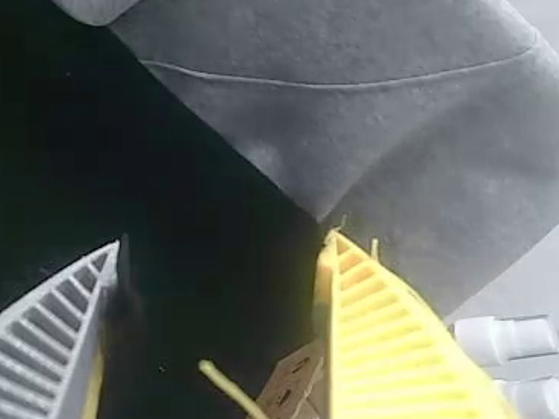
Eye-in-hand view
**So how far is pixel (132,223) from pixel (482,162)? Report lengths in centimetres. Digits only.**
25.6

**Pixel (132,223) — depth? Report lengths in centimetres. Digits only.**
37.5

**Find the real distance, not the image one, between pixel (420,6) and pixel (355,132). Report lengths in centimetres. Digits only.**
10.9

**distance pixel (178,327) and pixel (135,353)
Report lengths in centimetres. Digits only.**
3.5

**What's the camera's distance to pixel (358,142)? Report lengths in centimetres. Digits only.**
48.1

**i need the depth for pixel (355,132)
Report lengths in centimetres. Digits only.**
47.3

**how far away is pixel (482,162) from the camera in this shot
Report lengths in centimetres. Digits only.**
49.8

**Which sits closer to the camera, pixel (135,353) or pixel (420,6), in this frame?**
pixel (135,353)

